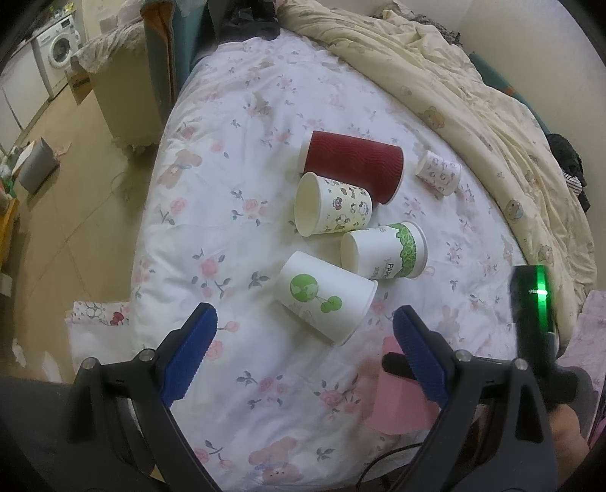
(1) pixel (454,270) further than 0.6 metres from cam
Write 1 for yes and 0 for no.
Solution: 0
(2) Given pixel (189,77) and pixel (364,182), return the one closer to the camera.
Solution: Pixel (364,182)
(3) Determine the distance from pixel (219,352) to pixel (326,207).
Solution: Approximately 0.173 metres
(4) how far away is pixel (420,125) from the camera in this shot
Solution: Approximately 0.456 metres
(5) What is the depth value of pixel (280,147)?
Solution: Approximately 0.320 metres
(6) Pick the farther one: pixel (219,352) or pixel (326,207).
Solution: Pixel (326,207)
